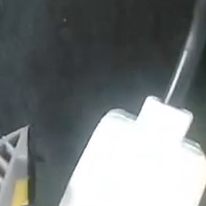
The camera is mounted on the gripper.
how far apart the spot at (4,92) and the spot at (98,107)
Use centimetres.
~3.1 centimetres.
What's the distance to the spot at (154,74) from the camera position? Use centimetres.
~14.4 centimetres.
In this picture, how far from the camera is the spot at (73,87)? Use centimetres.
~14.8 centimetres.
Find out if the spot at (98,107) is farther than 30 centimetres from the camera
No.
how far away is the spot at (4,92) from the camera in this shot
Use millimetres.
~152 millimetres.
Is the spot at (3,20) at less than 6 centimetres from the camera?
No.
